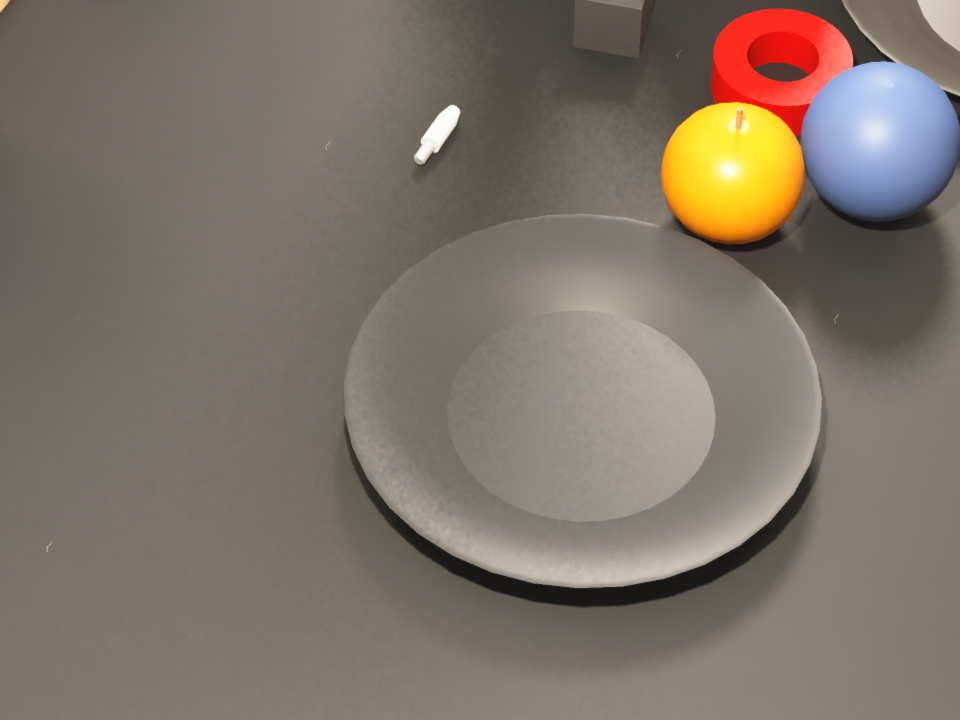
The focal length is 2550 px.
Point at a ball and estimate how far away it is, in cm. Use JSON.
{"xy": [880, 141], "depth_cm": 103.7}
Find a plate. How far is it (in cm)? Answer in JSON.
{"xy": [582, 400], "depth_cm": 102.0}
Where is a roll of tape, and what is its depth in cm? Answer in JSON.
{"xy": [781, 45], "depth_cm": 114.0}
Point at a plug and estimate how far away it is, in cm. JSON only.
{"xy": [437, 134], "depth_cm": 110.7}
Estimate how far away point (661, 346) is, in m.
1.038
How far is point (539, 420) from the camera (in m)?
1.014
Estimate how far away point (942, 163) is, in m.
1.048
